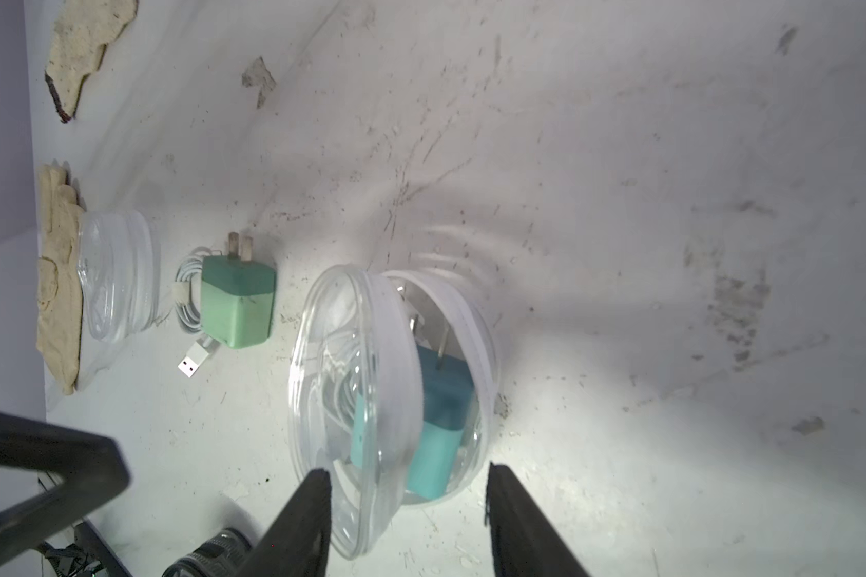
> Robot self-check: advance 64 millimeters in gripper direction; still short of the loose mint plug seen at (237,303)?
yes
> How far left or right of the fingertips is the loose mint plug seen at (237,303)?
9.7 centimeters left
